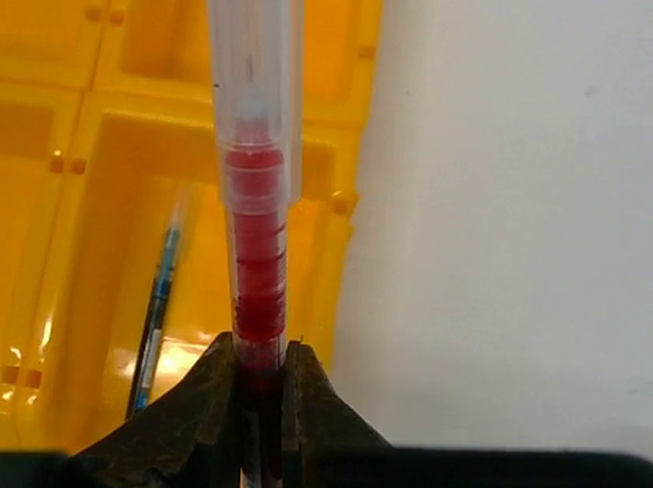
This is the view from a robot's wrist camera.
- Euclidean the surface at [511, 130]–the surface at [127, 40]: 21.4 cm
- depth reading for the surface at [519, 394]: 32.9 cm
- deeper of the surface at [511, 130] and the surface at [298, 351]: the surface at [511, 130]
